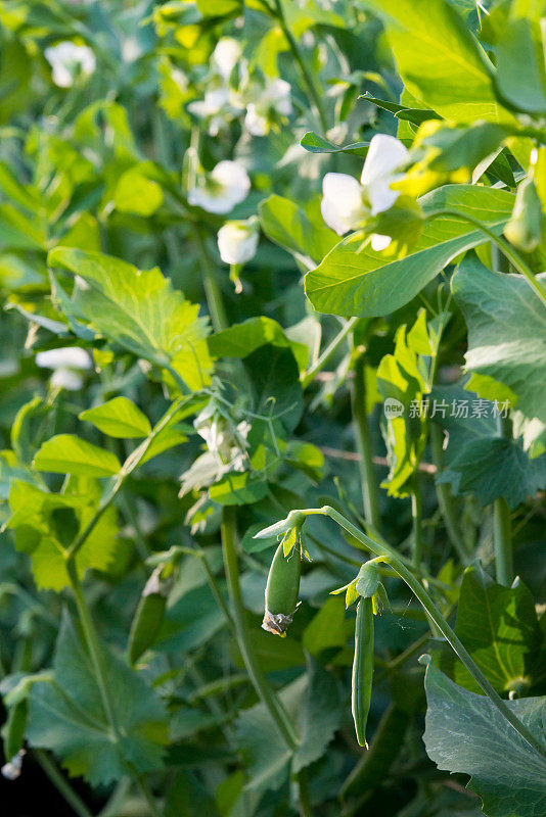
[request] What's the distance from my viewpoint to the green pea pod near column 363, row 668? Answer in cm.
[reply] 35.4 centimetres.
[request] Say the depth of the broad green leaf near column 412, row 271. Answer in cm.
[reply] 36.2 centimetres.
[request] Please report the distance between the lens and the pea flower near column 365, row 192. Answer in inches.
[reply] 13.6 inches.
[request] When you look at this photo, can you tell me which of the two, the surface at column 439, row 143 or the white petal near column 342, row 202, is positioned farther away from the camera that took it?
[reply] The white petal near column 342, row 202.
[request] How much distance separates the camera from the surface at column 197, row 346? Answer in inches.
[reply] 18.1 inches.
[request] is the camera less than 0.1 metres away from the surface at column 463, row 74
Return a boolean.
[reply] False
